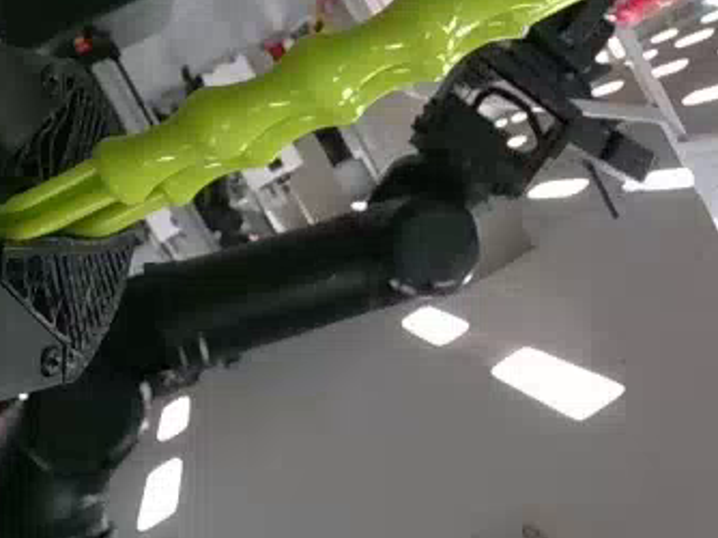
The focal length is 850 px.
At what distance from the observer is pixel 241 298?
0.56 m

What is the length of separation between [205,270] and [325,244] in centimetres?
8.2

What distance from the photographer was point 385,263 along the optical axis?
575mm

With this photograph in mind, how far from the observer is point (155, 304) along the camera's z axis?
21.63 inches

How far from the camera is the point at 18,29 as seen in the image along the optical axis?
8.941 feet

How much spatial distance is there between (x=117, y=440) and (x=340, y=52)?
0.40m

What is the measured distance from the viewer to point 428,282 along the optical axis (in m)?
0.58

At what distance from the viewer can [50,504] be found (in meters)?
0.50

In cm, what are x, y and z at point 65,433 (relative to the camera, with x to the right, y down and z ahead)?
(-16.5, 9.2, 49.3)

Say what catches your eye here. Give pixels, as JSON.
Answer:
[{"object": "handles", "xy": [375, 54]}]

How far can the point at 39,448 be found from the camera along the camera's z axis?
493 mm

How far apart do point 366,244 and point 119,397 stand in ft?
0.61

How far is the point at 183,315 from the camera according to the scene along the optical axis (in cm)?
55.2

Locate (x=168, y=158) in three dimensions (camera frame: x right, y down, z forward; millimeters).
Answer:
(-36, -21, 164)
